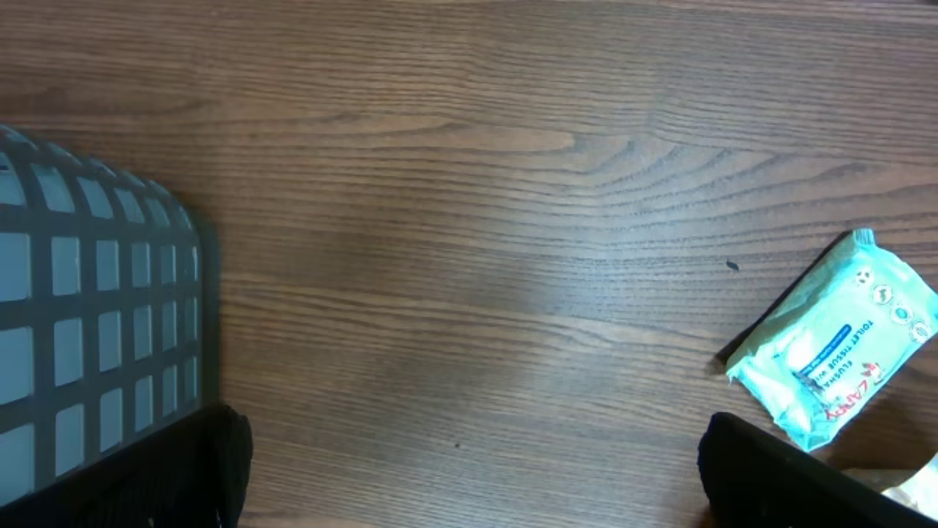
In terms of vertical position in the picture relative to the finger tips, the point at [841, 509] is further down.
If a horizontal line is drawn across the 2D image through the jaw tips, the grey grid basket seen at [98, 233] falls above it.
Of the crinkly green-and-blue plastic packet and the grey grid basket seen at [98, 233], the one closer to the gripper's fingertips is the grey grid basket.
